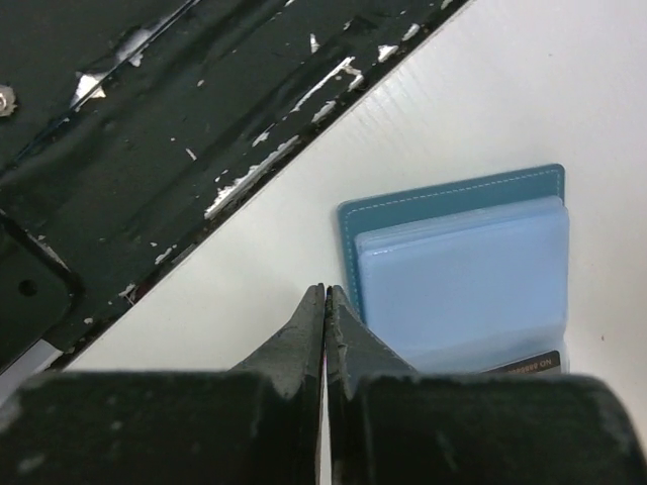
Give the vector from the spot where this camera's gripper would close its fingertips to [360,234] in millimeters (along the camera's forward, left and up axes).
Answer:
(29, -15, 20)

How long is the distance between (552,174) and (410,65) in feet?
0.262

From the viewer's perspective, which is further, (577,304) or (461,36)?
(577,304)

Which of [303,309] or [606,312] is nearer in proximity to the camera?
[303,309]

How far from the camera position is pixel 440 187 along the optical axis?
0.603 ft

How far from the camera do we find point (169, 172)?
0.164m

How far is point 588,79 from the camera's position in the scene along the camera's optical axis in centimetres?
18.9

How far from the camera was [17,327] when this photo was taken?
6.33 inches

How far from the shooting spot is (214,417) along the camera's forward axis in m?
0.032

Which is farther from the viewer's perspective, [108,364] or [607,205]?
[607,205]

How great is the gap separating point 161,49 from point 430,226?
0.401ft

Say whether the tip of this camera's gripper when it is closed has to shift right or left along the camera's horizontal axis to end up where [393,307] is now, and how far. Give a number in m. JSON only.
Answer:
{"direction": "right", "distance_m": 0.029}

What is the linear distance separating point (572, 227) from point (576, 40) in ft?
0.270

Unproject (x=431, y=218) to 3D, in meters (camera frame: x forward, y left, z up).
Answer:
(0.184, -0.046, 0.010)

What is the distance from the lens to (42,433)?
0.103 ft

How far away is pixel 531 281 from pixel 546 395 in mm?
179

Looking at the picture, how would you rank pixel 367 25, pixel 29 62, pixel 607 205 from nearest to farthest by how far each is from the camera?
1. pixel 29 62
2. pixel 367 25
3. pixel 607 205

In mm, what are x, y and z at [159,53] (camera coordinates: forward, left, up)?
(155, 58, 67)

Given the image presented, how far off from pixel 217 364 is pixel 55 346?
63 mm

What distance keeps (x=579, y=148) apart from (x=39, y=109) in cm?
21.8

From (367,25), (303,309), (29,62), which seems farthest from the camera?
(367,25)

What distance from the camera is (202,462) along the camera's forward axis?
3.0 centimetres

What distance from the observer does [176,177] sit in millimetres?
165

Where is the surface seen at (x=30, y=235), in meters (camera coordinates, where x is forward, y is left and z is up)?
(0.160, 0.107, 0.002)

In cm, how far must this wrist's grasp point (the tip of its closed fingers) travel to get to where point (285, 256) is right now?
3.6

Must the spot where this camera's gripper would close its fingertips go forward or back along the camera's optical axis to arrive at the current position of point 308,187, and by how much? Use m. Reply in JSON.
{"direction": "forward", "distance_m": 0.027}

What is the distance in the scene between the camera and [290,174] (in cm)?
17.4
